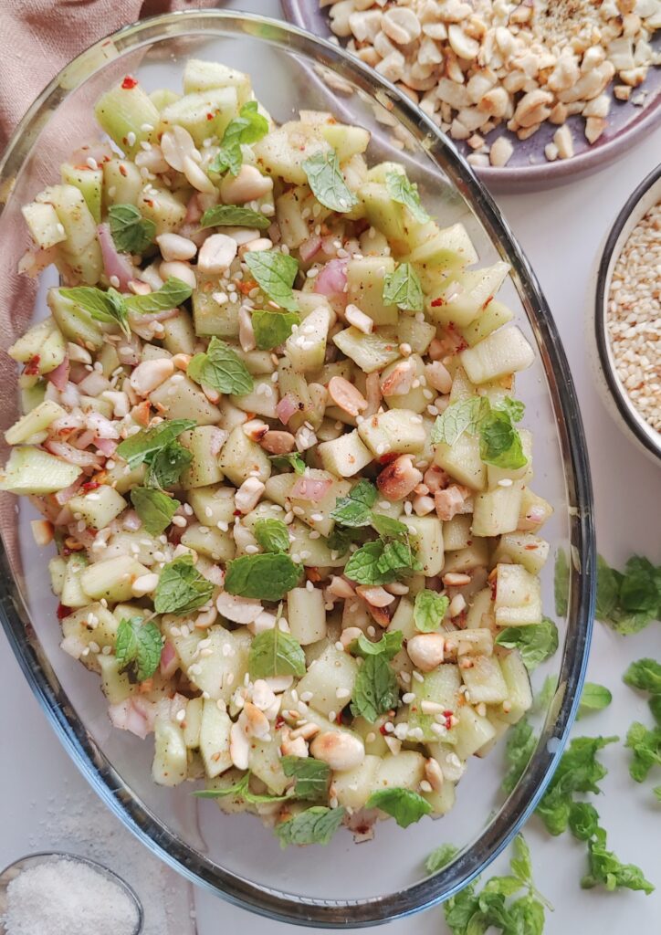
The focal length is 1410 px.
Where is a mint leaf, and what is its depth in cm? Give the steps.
Location: (240, 793)
Edges: (196, 789), (290, 796)
Size in the image = sqrt((290 - 196)^2 + (796 - 789)^2) = 94 px
Actual size: about 2.8 cm
Distance = focal length * actual size / size in the image = 1410 * 2.8 / 94 = 42.0 cm
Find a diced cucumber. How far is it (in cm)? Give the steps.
Location: (76, 231)
Edges: (59, 185), (94, 283)
Size in the image = sqrt((94 - 59)^2 + (283 - 185)^2) = 104 px
Actual size: about 3.1 cm
Distance = focal length * actual size / size in the image = 1410 * 3.1 / 104 = 42.0 cm
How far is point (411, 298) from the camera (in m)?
0.414
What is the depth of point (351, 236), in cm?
43.5
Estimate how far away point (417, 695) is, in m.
0.418
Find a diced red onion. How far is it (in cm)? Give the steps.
Location: (114, 259)
Edges: (99, 225), (127, 290)
Size in the image = sqrt((127 - 99)^2 + (290 - 225)^2) = 71 px
Actual size: about 2.1 cm
Distance = focal length * actual size / size in the image = 1410 * 2.1 / 71 = 41.7 cm
